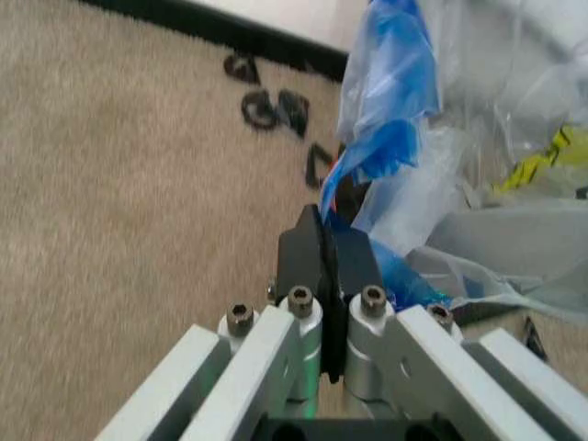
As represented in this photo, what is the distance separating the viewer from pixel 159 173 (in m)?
0.427

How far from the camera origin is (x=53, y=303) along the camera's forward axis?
1.129ft

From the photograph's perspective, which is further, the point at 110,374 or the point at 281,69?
the point at 281,69

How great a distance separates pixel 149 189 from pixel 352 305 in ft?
1.285

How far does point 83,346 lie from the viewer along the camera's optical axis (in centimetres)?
33.6

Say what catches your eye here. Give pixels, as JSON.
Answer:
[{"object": "garbage bag", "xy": [390, 152]}]

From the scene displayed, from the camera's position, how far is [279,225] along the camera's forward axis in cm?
44.7

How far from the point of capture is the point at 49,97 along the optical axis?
426 mm

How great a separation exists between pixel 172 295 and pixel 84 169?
18.3cm

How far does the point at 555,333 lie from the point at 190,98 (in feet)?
2.183

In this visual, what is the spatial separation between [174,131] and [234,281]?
20.0cm

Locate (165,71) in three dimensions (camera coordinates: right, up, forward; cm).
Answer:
(-20.9, 18.6, 48.5)

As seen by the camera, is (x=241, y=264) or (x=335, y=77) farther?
(x=335, y=77)

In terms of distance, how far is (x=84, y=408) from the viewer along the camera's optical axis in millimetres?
319

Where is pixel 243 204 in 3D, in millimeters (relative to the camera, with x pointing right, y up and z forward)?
(-74, 21, 444)

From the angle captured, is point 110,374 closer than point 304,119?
Yes

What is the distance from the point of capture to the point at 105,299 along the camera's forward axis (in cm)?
35.7

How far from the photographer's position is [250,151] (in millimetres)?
476
